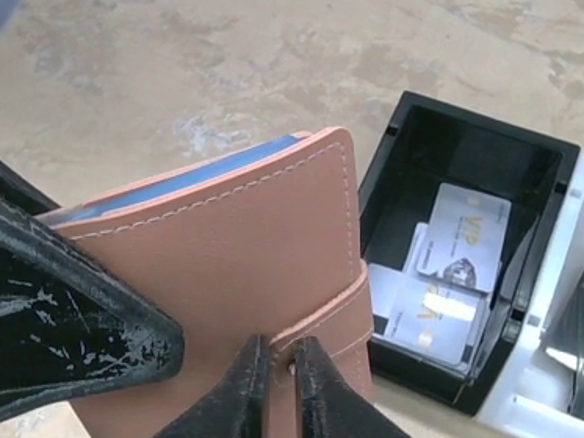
Depth of pixel 234,155 from the viewer?
Answer:
approximately 0.135 m
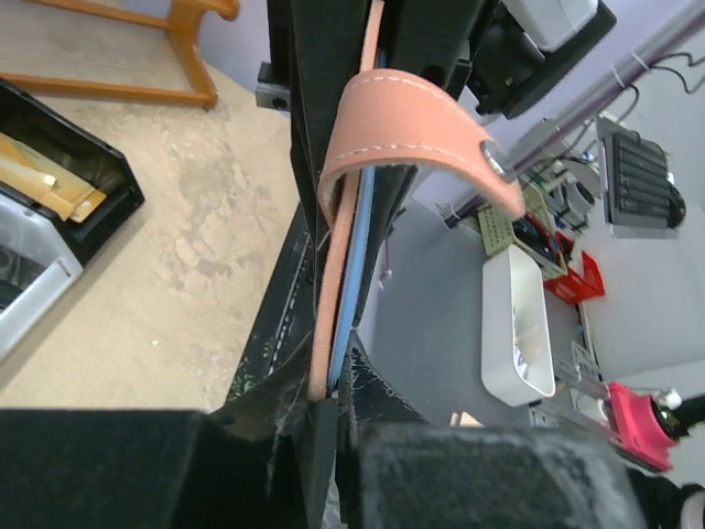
Depth of pixel 663,367 from the viewer?
Answer:
approximately 2.523 m
